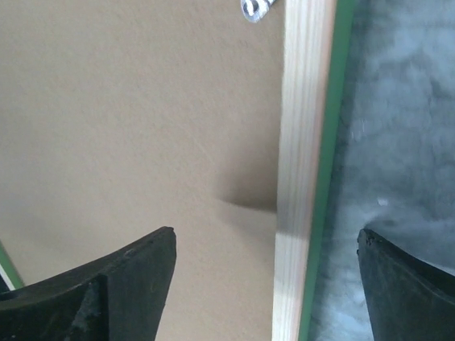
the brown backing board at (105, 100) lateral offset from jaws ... 0.085 metres to the left.
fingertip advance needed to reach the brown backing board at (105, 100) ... 0.071 metres.
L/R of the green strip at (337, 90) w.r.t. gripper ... Right.
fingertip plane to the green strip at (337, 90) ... 0.024 metres.
